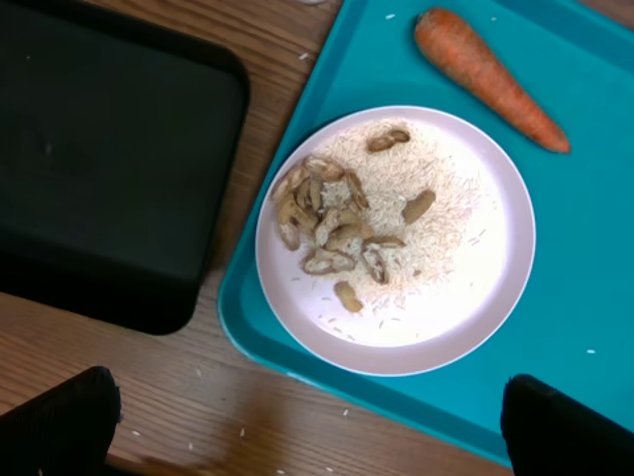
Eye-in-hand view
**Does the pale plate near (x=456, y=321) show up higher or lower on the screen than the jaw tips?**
higher

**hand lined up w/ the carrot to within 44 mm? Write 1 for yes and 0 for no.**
0

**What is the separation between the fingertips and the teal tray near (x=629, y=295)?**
approximately 320 mm

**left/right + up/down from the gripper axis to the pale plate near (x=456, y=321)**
right by 106 mm, down by 120 mm

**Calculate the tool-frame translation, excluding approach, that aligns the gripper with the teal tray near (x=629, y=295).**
right by 234 mm, down by 103 mm

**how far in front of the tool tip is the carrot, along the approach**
approximately 204 mm

